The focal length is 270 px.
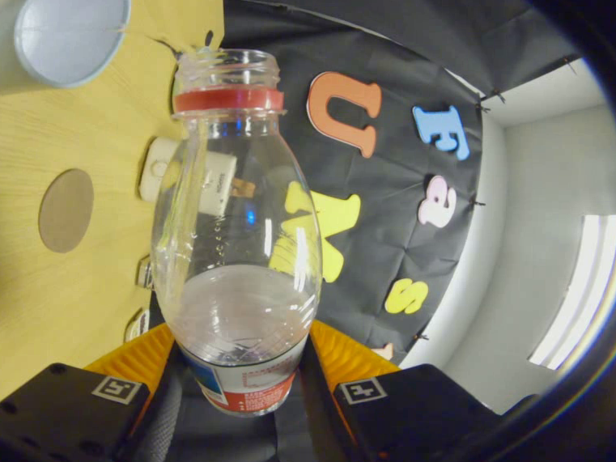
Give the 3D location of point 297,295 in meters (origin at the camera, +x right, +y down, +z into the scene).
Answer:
(-0.003, 0.024, 0.086)

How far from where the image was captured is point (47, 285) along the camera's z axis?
0.556ft

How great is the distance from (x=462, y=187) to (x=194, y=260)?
1.519 meters

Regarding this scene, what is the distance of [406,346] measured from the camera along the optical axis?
1350mm

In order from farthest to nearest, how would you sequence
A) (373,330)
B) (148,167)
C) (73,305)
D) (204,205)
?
(373,330) > (148,167) > (73,305) > (204,205)

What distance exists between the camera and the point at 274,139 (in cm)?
7.6

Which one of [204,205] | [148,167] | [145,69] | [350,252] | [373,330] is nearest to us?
[204,205]

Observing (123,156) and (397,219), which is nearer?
(123,156)

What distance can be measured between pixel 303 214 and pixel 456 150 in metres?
1.474

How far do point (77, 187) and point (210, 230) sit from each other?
259 millimetres

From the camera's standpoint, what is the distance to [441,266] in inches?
51.02

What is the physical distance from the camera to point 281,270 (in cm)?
7.9

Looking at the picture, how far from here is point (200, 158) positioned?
0.068 metres

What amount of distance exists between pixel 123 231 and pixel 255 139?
40.5cm

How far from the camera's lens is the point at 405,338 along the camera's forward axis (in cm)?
131.6

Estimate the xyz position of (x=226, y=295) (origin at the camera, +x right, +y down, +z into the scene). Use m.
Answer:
(-0.024, 0.023, 0.075)

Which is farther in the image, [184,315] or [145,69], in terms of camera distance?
[145,69]

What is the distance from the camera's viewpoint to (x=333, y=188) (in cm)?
93.0

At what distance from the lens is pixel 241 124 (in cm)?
6.9

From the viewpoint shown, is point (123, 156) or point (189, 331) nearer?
point (189, 331)

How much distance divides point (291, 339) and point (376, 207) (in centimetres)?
99.5

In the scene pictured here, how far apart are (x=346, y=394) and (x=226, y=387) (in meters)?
0.054

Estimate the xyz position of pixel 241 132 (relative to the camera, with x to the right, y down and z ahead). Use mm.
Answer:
(-18, -32, 69)
